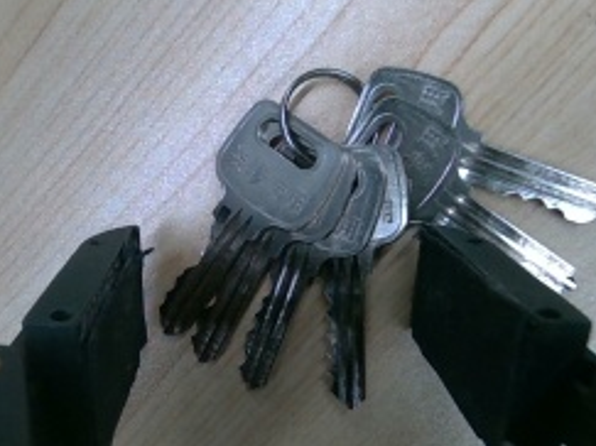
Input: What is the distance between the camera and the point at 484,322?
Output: Maybe 7.8 centimetres.
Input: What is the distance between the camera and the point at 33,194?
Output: Maybe 11.1 centimetres.
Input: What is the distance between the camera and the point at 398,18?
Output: Maybe 11.0 centimetres.
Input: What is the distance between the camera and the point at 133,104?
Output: Maybe 11.1 centimetres.
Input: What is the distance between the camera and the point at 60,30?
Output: Maybe 10.9 centimetres.
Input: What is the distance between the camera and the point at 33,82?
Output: Maybe 11.0 centimetres.
